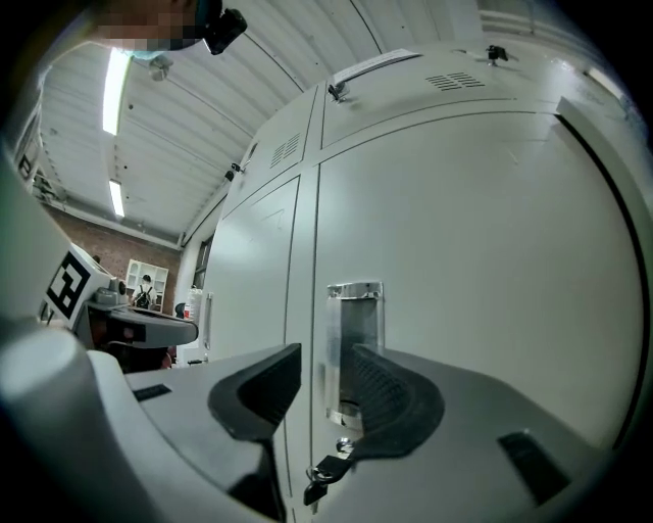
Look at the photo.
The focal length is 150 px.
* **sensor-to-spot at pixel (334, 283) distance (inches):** 5
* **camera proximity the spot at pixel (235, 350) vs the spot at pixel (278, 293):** spot at pixel (278, 293)
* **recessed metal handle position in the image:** (354, 338)
